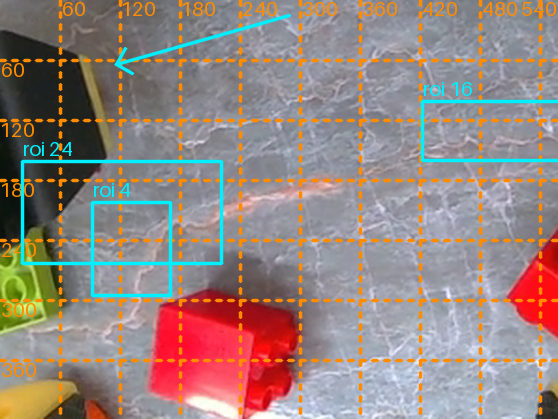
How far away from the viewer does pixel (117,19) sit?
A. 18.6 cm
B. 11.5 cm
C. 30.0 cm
C.
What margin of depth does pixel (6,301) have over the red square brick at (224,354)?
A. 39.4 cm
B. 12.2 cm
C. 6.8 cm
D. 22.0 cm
C.
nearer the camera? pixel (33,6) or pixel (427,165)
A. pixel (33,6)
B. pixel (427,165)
B.
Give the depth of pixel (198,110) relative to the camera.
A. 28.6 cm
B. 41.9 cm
A.
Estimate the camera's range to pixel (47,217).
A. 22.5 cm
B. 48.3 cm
A.
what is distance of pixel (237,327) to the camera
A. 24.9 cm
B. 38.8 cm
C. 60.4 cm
A.
